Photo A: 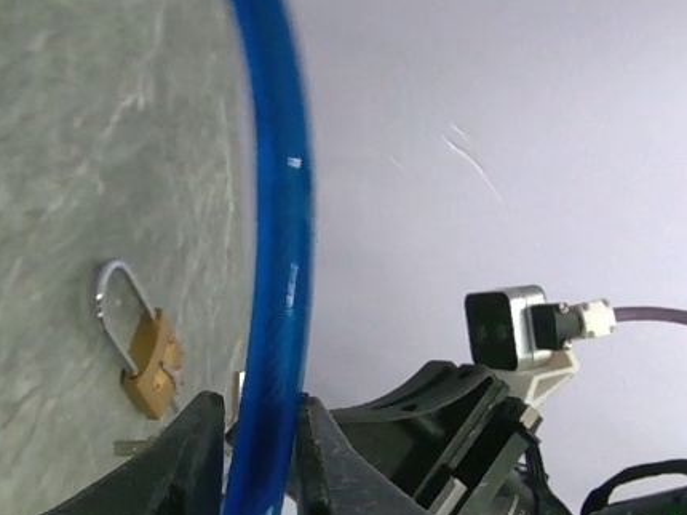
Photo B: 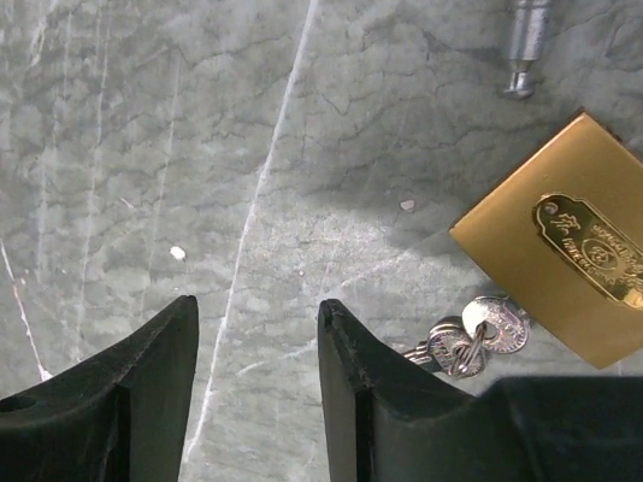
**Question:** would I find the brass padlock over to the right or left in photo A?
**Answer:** left

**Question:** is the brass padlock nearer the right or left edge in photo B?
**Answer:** right

